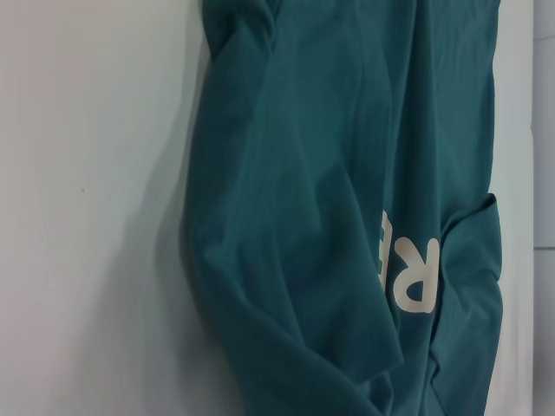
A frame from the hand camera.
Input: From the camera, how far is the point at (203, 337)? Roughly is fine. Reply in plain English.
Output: The camera is 20 cm from the point at (203, 337).
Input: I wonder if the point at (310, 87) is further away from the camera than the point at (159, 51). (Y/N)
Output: Y
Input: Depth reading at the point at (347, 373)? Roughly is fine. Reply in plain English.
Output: Looks like 23 cm.
